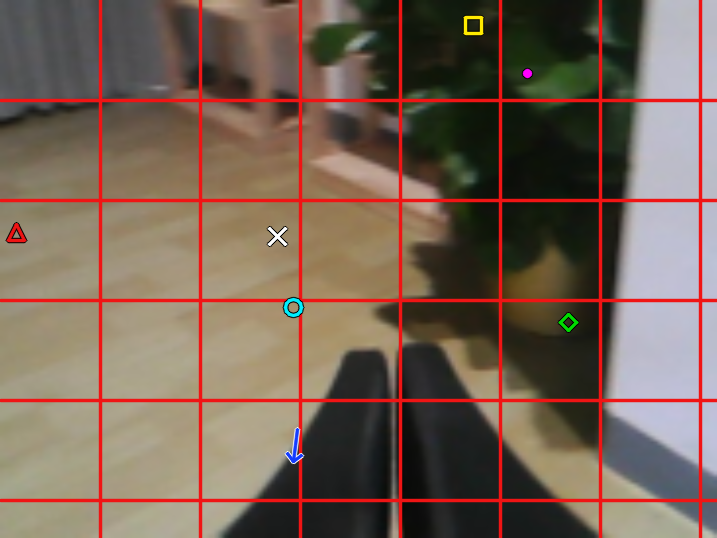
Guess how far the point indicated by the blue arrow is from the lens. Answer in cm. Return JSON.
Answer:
{"answer_cm": 9}
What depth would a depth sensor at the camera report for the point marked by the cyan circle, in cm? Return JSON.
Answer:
{"answer_cm": 205}
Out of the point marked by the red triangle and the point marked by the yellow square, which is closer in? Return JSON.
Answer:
{"answer": "point marked by the yellow square"}
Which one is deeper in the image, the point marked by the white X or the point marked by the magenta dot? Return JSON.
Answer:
{"answer": "point marked by the white X"}
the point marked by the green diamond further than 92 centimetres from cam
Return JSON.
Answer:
{"answer": true}
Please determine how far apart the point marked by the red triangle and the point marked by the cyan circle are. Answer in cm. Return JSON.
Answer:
{"answer_cm": 89}
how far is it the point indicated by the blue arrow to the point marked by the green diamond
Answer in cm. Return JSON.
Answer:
{"answer_cm": 182}
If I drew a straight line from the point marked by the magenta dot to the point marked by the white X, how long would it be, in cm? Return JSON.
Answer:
{"answer_cm": 116}
